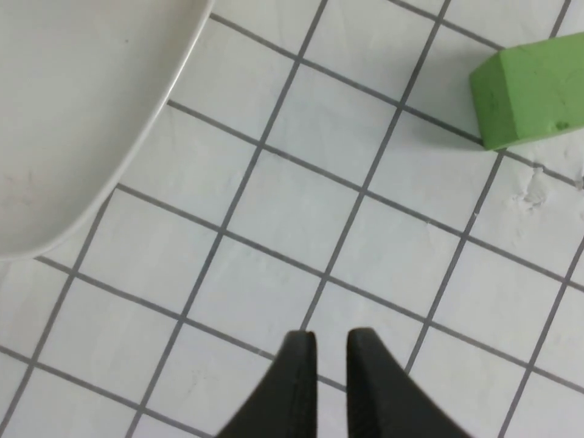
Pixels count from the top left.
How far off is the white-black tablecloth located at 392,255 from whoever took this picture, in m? approximately 0.238 meters
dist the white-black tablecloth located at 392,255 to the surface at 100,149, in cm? approximately 13.0 centimeters
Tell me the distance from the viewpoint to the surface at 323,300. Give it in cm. approximately 23.6 centimeters
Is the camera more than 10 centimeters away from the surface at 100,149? yes
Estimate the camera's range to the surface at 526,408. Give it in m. approximately 0.236 meters
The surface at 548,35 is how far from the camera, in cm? approximately 24.4 centimeters
